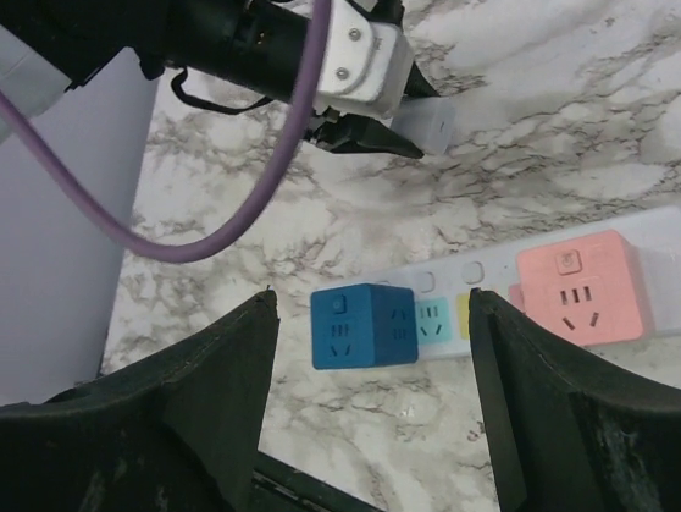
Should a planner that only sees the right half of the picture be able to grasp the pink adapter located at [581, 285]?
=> yes
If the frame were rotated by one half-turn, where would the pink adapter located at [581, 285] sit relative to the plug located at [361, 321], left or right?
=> left
